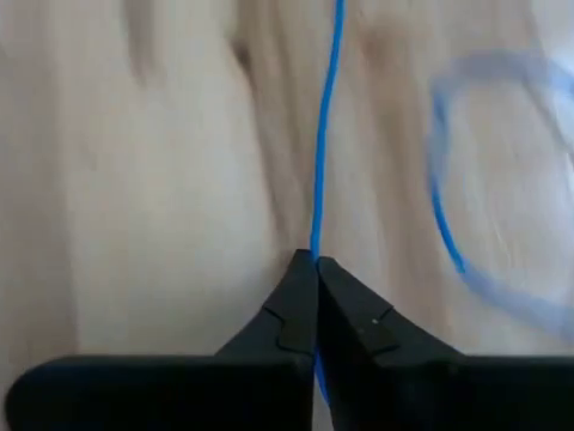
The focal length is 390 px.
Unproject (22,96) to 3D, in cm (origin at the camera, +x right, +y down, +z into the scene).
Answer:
(-6.7, -3.0, 9.4)

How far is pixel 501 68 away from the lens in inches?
5.71

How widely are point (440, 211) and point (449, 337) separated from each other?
0.041 metres

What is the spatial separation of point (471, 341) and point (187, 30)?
0.432ft

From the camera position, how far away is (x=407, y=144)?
0.419ft

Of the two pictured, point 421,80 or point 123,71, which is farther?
point 421,80

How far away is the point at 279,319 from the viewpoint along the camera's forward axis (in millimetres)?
68

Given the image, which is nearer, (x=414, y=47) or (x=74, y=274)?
(x=74, y=274)

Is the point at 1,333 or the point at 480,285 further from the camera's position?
the point at 480,285

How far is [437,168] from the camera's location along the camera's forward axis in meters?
0.130

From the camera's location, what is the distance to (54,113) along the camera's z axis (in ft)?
0.315

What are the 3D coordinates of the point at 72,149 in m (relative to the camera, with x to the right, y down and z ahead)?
(-0.055, -0.017, 0.096)

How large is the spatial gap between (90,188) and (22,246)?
21 millimetres

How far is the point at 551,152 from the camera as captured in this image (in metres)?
0.146

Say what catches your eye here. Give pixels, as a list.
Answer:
- thin blue cord [319, 145]

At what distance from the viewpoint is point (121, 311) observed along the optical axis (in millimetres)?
95

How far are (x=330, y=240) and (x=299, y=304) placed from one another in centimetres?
4.3

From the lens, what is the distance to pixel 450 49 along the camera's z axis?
0.456ft
